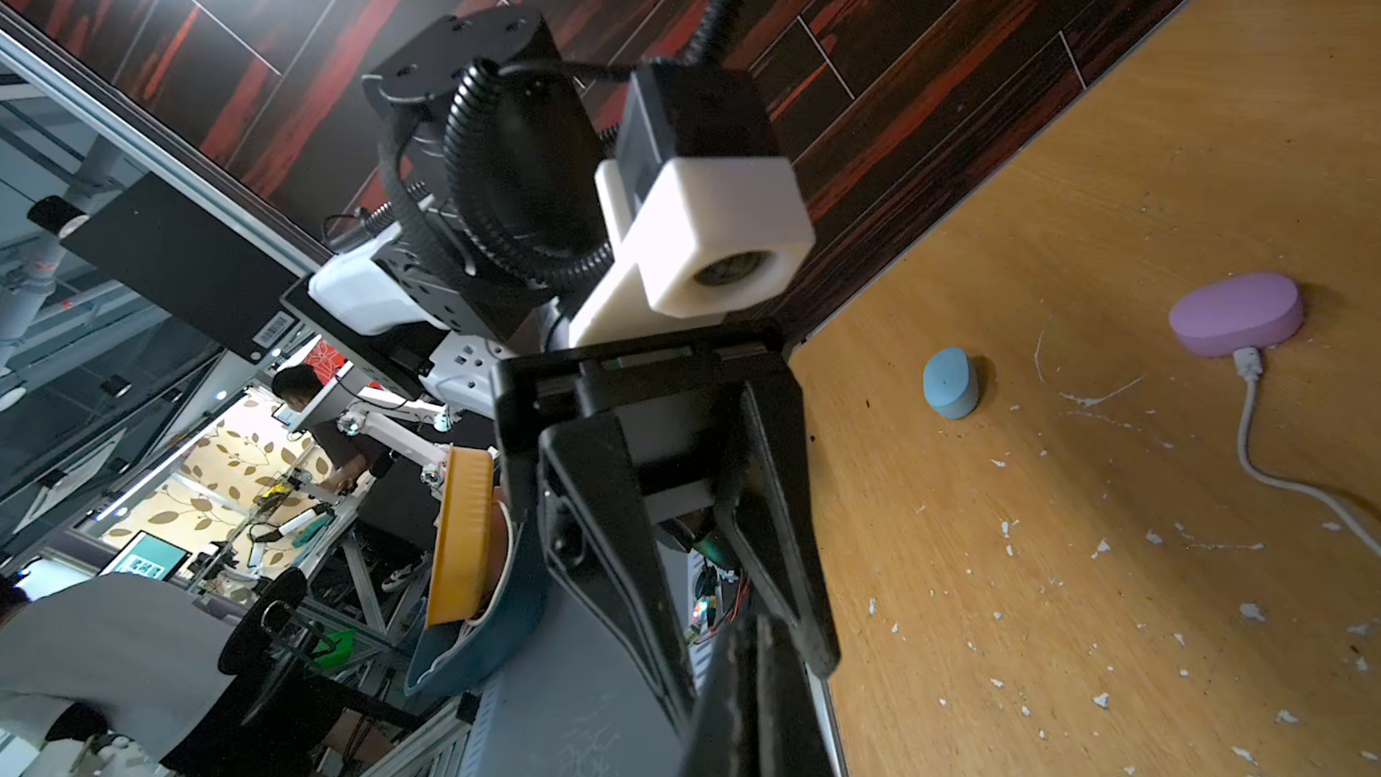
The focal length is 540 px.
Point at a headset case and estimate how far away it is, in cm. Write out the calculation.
Position in the image: (949, 383)
Edge pixels: (944, 349), (958, 420)
Apparent span = sqrt((958 - 944)^2 + (420 - 349)^2) = 72 px
Physical span ≈ 5.9 cm
Distance = focal length * physical span / apparent span = 540 * 5.9 / 72 = 44.2 cm
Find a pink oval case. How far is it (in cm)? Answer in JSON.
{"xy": [1235, 315], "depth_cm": 31.7}
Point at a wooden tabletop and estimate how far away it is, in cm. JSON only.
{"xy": [1206, 120], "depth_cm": 45.4}
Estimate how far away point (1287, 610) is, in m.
0.245
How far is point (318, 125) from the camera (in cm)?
59.7
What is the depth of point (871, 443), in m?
0.498
